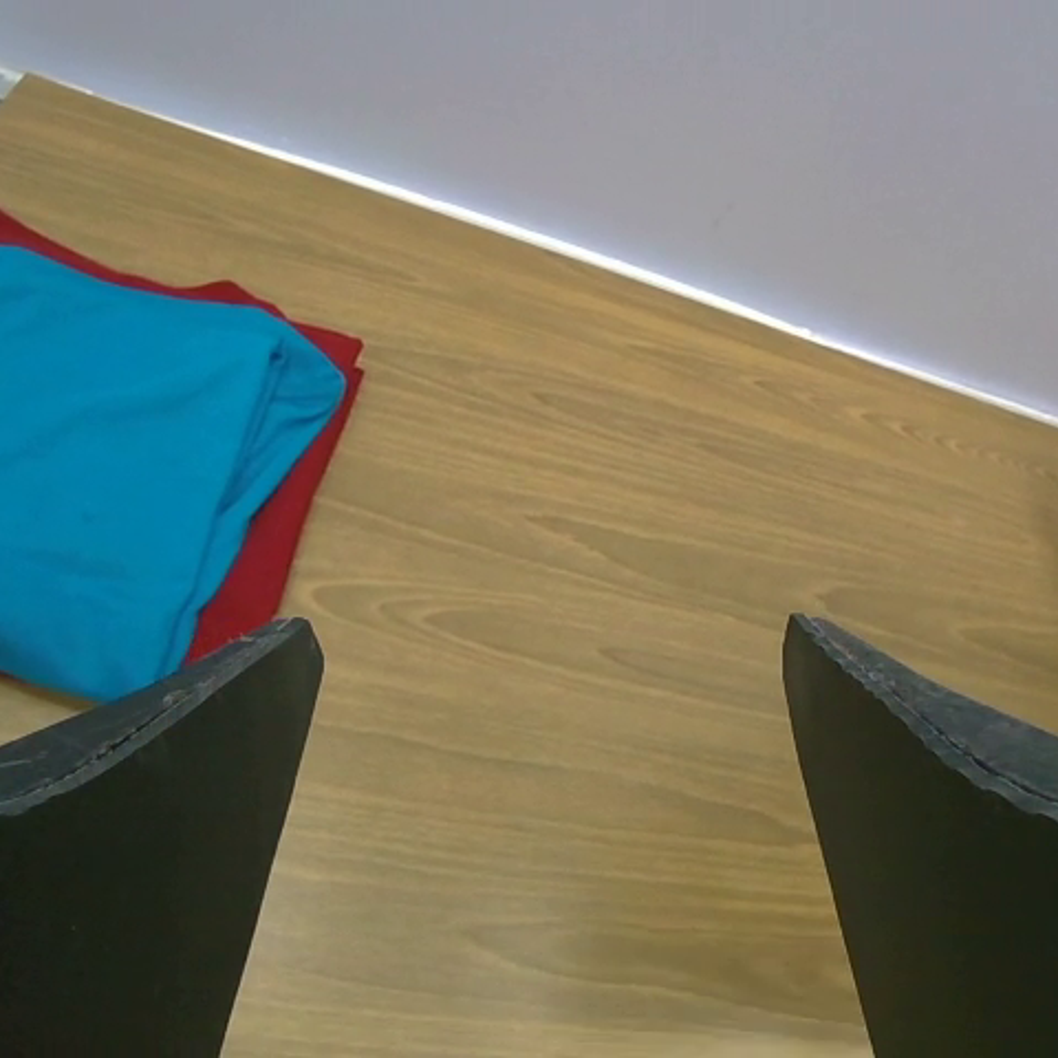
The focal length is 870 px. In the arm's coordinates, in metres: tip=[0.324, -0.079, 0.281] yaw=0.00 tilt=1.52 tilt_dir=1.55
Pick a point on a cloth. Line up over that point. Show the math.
Cloth: pixel (84, 439)
Where the gripper would land: (349, 938)
Offset right in the image ≈ -0.153 m
Offset up in the image ≈ 0.190 m
Image right, in the arm's axes = (cos(yaw), sin(yaw)) = (cos(0.00), sin(0.00)) = (1.000, 0.000)
Image up, in the arm's axes = (-sin(yaw), cos(yaw)) = (0.000, 1.000)
Move = offset right × image right + offset up × image up = -0.153 × (1.000, 0.000) + 0.190 × (0.000, 1.000) = (-0.153, 0.190) m
New position = tip + move = (0.324, -0.079) + (-0.153, 0.190) = (0.171, 0.111) m
Length of the move = √((-0.153)² + 0.190²) = 0.244 m
Lined up before the move (within 0.02 m)? 0.244 ≥ 0.02, so no
